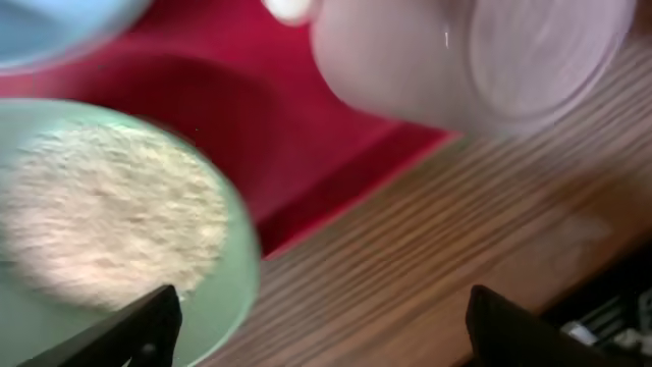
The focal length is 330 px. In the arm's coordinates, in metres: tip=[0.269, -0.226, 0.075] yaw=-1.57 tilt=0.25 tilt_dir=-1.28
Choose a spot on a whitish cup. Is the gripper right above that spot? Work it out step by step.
Whitish cup: pixel (480, 61)
Going straight down, the gripper lands at: (285, 186)
Offset right in the image ≈ 0.041 m
Offset up in the image ≈ 0.065 m
Image right, in the arm's axes = (cos(yaw), sin(yaw)) = (cos(-1.57), sin(-1.57)) = (0.001, -1.000)
Image up, in the arm's axes = (-sin(yaw), cos(yaw)) = (1.000, 0.001)
Move = offset right × image right + offset up × image up = 0.041 × (0.001, -1.000) + 0.065 × (1.000, 0.001) = (0.065, -0.041) m
New position = tip + move = (0.269, -0.226) + (0.065, -0.041) = (0.334, -0.267) m
Length of the move = √(0.065² + (-0.041)²) = 0.077 m
Lined up (within 0.02 m)? 0.077 ≥ 0.02, so no
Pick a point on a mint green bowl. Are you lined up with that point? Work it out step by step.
Mint green bowl: pixel (102, 236)
Going straight down, the gripper lands at: (285, 186)
Offset right in the image ≈ -0.084 m
Offset up in the image ≈ -0.009 m
Image right, in the arm's axes = (cos(yaw), sin(yaw)) = (cos(-1.57), sin(-1.57)) = (0.001, -1.000)
Image up, in the arm's axes = (-sin(yaw), cos(yaw)) = (1.000, 0.001)
Move = offset right × image right + offset up × image up = -0.084 × (0.001, -1.000) + (-0.009) × (1.000, 0.001) = (-0.009, 0.084) m
New position = tip + move = (0.269, -0.226) + (-0.009, 0.084) = (0.260, -0.142) m
Length of the move = √((-0.009)² + 0.084²) = 0.084 m
Lined up (within 0.02 m)? 0.084 ≥ 0.02, so no
